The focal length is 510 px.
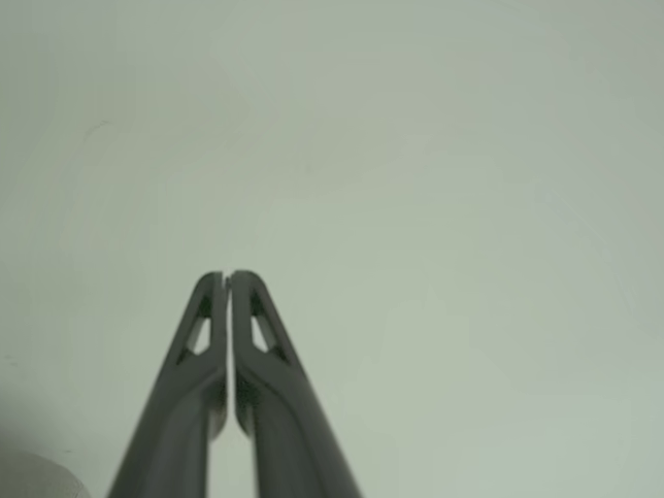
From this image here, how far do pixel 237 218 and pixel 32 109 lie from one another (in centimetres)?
26.7

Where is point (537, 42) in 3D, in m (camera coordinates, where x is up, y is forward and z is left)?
(0.218, 0.582, -0.212)

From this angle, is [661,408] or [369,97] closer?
[369,97]

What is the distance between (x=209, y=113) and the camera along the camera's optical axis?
541 mm

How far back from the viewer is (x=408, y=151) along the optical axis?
615 millimetres

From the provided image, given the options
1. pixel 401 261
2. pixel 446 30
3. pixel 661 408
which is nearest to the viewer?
pixel 446 30

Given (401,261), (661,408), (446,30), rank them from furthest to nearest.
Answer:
(661,408) > (401,261) > (446,30)

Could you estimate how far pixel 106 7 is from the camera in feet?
1.521

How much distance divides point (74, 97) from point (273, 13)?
0.229 m

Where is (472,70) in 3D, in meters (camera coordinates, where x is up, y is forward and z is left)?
(0.192, 0.583, -0.147)

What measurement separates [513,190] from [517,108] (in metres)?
0.101

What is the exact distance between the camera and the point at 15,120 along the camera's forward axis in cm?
49.5

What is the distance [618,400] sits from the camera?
2.890ft

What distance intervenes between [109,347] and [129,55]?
0.406m

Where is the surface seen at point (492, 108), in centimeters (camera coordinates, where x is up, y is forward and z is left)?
(15.7, 60.9, -17.4)

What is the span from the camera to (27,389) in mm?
686

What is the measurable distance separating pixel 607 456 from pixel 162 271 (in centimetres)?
81.1

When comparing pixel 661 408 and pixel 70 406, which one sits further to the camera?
pixel 661 408

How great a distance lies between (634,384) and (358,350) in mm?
433

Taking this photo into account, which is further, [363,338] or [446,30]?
[363,338]

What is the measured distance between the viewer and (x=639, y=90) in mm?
629

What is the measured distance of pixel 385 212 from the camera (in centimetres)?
65.0

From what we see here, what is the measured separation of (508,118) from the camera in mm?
618
